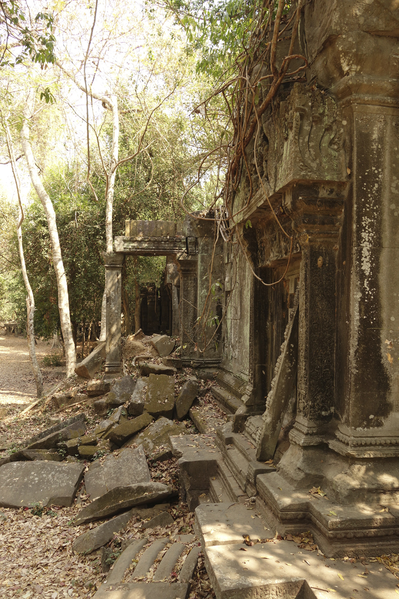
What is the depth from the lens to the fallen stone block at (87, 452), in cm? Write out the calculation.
Edges: (78, 448), (99, 448)
Actual size across the line of sight ≈ 34.6 cm
Apparent size = 99 − 78 = 21 px
Focal length ≈ 410 px
Depth = focal length × actual size / apparent size = 410 × 34.6 / 21 = 675.5 cm
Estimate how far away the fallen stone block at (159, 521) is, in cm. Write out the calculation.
Edges: (142, 528), (170, 514)
Actual size across the line of sight ≈ 33.3 cm
Apparent size = √((170 − 142)² + (528 − 514)²) = 31 px
Depth = focal length × actual size / apparent size = 410 × 33.3 / 31 = 440.4 cm
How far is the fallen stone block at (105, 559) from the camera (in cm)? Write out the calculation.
Edges: (103, 547), (103, 572)
Actual size across the line of sight ≈ 24.4 cm
Apparent size = 572 − 547 = 25 px
Depth = focal length × actual size / apparent size = 410 × 24.4 / 25 = 400.2 cm
